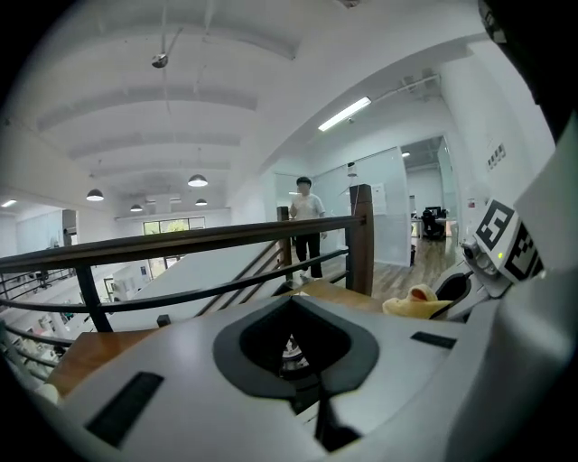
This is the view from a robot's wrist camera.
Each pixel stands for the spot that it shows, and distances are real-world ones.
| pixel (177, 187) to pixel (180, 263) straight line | 4.99 metres |
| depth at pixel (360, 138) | 2.52 metres |
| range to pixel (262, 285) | 2.07 metres |
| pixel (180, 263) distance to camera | 1.53 metres |
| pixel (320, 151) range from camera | 3.49 metres |
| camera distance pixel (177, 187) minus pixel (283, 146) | 2.73 metres |
